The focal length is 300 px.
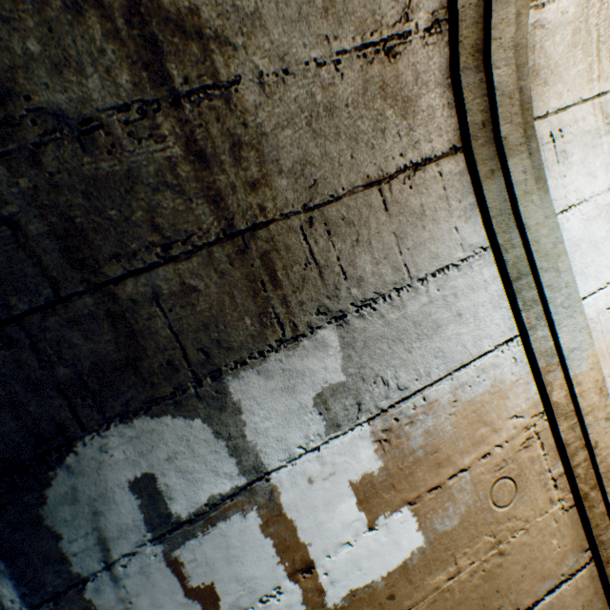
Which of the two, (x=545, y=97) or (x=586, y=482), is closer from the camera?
(x=545, y=97)

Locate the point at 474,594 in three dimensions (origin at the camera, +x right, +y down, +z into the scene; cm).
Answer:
(60, 102, 108)

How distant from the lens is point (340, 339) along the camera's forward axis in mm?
926

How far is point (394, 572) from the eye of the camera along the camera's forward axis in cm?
100

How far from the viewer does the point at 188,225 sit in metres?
0.79

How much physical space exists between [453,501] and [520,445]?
325mm

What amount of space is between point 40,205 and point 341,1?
0.86m

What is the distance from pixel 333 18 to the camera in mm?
751

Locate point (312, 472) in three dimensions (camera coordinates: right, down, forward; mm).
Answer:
(22, 506, 922)

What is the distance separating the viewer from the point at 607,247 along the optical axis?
3.81 feet

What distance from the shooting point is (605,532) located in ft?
3.83

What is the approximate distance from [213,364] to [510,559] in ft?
4.22

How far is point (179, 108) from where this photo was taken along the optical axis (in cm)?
71

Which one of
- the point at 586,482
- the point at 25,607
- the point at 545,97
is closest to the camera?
the point at 25,607

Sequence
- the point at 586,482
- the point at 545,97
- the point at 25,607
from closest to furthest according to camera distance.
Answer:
the point at 25,607 < the point at 545,97 < the point at 586,482

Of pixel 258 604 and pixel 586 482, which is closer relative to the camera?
pixel 258 604

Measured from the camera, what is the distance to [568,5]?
966mm

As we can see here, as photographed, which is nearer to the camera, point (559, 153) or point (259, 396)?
point (259, 396)

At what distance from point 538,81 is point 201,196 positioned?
3.80 ft

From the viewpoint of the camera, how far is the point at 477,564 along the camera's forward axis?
3.54ft

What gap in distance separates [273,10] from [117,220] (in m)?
0.61

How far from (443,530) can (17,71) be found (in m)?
1.66

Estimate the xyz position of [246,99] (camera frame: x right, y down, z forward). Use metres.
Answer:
(-0.14, -0.51, 0.75)
